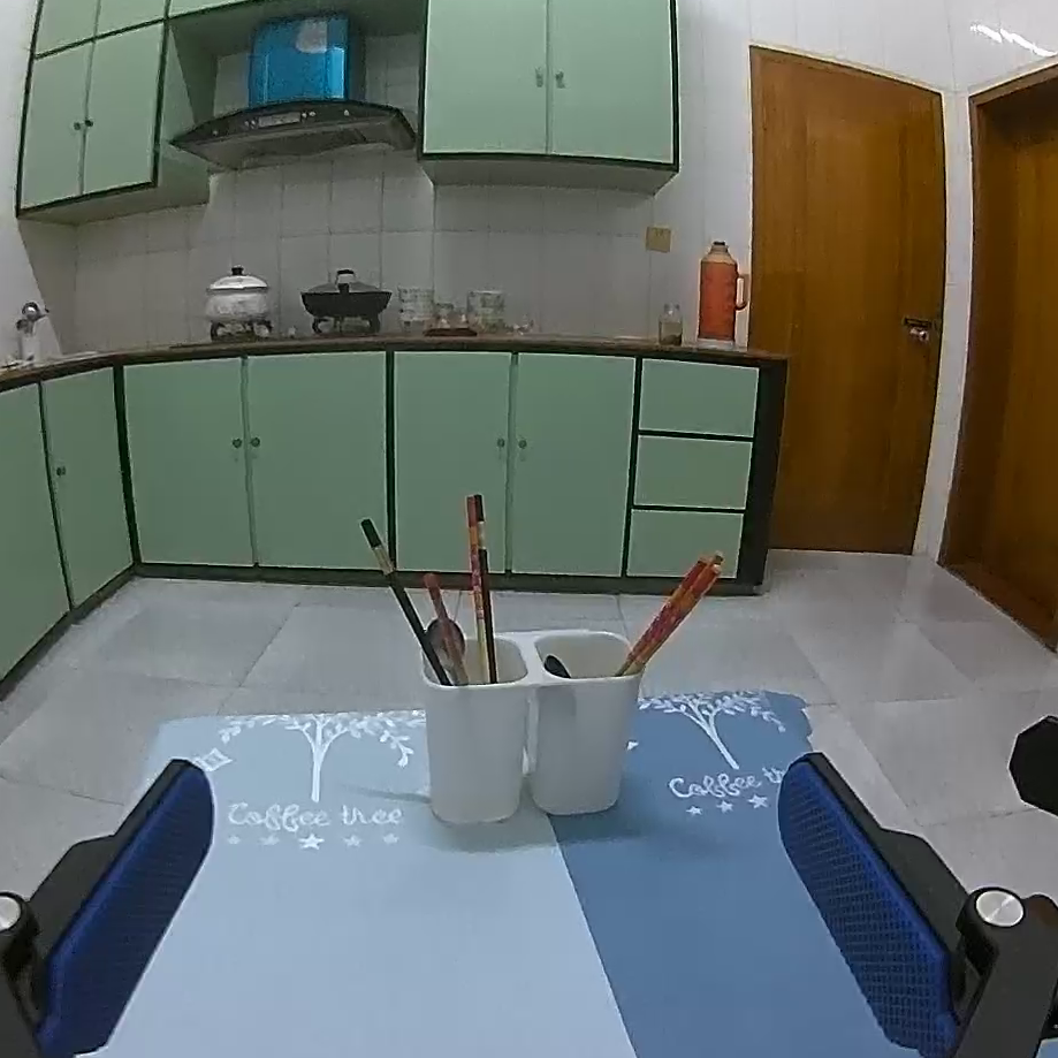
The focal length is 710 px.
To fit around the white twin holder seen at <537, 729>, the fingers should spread 0.141 meters.
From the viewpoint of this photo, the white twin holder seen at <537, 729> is 0.477 meters away.
